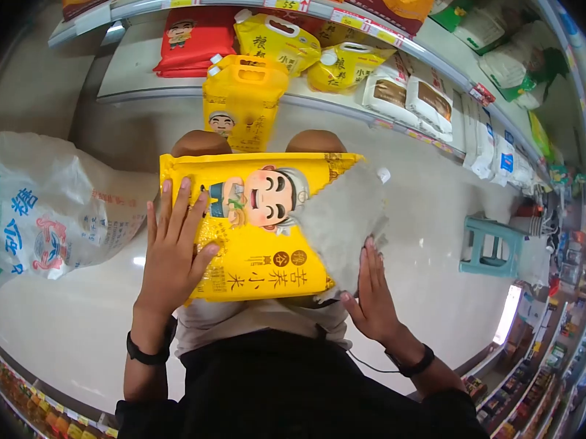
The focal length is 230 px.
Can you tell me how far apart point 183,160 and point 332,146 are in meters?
0.25

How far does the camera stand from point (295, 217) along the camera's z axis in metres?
0.32

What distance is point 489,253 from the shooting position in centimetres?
128.6

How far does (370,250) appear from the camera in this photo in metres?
0.37

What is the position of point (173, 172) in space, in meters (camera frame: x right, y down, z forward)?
(-0.174, -0.070, 0.291)

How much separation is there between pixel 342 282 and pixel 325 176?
0.17 meters

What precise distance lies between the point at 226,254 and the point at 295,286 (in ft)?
0.39

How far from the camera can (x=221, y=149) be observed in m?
0.34

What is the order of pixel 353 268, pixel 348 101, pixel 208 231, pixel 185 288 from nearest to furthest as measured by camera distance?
pixel 185 288 → pixel 208 231 → pixel 353 268 → pixel 348 101

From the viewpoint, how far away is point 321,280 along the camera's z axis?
0.35 meters

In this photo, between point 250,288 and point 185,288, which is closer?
point 185,288

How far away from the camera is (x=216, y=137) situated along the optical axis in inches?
13.45

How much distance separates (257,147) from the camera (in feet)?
2.62

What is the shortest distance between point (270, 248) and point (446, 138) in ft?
3.37

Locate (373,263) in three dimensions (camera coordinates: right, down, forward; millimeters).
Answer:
(139, 75, 369)

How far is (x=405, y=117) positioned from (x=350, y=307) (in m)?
0.77

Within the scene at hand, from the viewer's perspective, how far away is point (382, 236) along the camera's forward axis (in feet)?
1.32

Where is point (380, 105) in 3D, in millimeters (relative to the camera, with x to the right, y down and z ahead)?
(320, -426, 709)

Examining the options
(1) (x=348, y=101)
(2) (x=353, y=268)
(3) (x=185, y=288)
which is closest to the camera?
(3) (x=185, y=288)

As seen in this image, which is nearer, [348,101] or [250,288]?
[250,288]

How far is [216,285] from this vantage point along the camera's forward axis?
1.059ft

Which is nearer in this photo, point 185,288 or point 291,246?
point 185,288

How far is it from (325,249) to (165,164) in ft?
0.90
